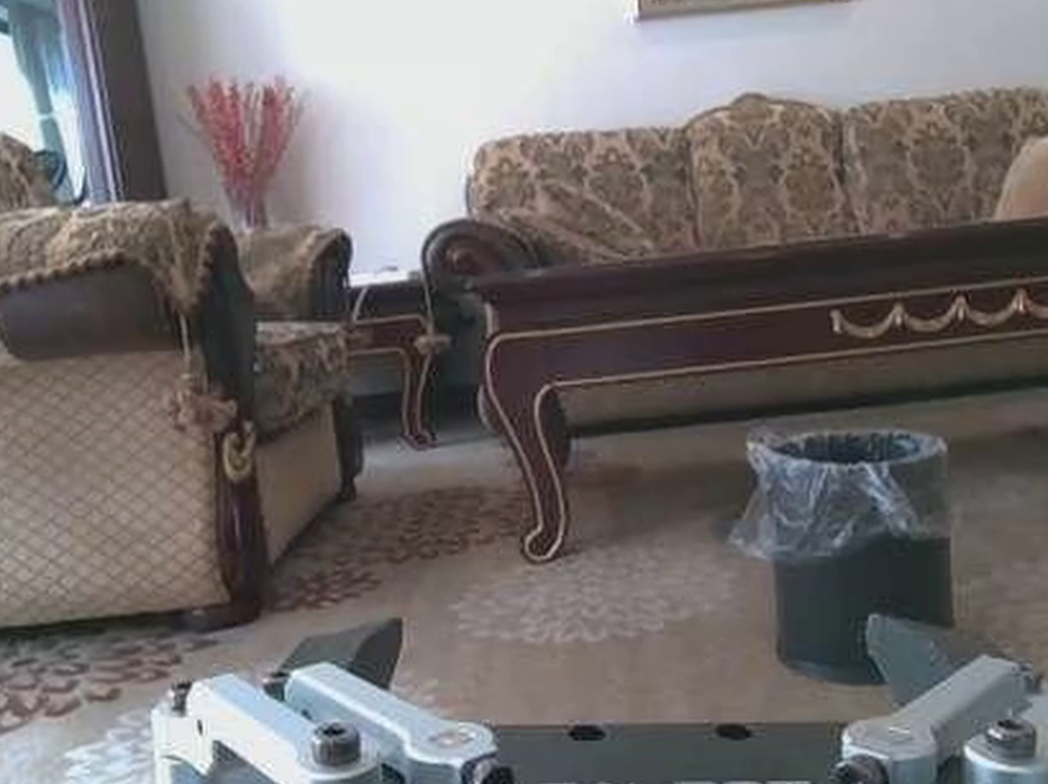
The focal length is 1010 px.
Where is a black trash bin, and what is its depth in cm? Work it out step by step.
Location: (846, 513)
Opposite edges: (759, 557), (949, 557)
Apparent size = 949 - 759 = 190 px
Physical size ≈ 21.9 cm
Depth = focal length * physical size / apparent size = 1010 * 21.9 / 190 = 116.4 cm
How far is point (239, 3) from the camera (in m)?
3.607
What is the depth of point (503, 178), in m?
3.418
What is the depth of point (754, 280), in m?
1.723
